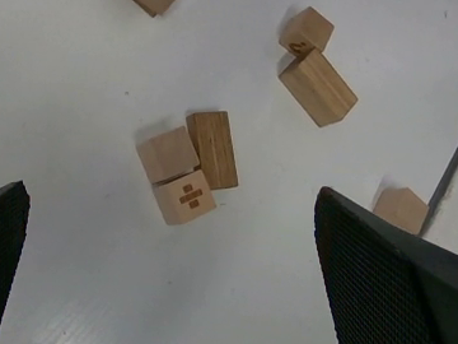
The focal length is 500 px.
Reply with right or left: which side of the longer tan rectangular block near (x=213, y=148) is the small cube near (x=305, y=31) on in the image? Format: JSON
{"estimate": "right"}
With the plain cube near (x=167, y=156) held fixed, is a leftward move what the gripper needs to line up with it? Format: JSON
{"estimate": true}
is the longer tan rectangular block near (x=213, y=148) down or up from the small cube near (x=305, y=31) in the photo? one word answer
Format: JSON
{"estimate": "down"}
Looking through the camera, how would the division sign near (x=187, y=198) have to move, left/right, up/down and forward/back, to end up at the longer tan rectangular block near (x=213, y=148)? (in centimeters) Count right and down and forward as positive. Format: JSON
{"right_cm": 1.9, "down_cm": -3.4, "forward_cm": 3.2}
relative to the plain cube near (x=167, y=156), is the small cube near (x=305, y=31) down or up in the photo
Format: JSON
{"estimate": "up"}
